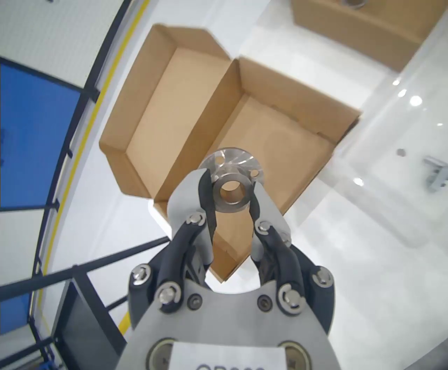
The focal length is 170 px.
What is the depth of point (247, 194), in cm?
13.5
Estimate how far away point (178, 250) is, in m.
0.079
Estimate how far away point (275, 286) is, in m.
0.064
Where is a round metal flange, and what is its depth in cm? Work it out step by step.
Position in the image: (233, 169)
Edges: (222, 148), (246, 206)
Apparent size = sqrt((246 - 222)^2 + (206 - 148)^2) = 63 px
Physical size ≈ 5.1 cm
Distance = focal length * physical size / apparent size = 170 * 5.1 / 63 = 13.8 cm
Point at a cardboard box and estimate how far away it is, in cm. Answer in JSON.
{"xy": [187, 102], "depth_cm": 32.4}
